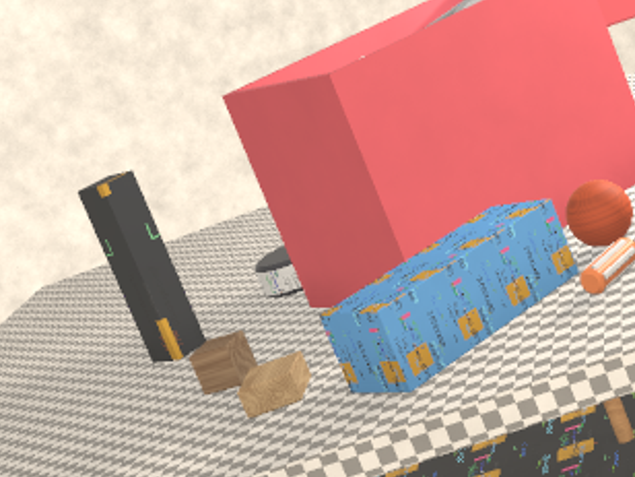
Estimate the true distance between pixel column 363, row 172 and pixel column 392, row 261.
0.08 m

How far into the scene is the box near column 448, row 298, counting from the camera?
1.26 m

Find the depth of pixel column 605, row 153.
1.53 m

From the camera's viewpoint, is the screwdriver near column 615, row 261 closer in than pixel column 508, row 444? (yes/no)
Yes

